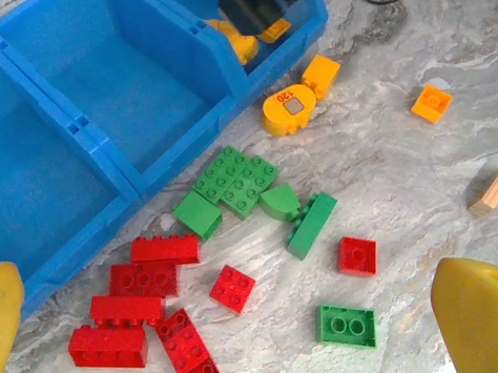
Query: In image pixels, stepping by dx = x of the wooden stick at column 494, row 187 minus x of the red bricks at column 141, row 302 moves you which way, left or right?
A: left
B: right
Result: B: right
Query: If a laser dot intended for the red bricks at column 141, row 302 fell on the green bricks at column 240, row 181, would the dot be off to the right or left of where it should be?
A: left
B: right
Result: B: right
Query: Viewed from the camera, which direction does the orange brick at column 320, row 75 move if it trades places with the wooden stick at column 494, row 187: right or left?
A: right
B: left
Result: A: right
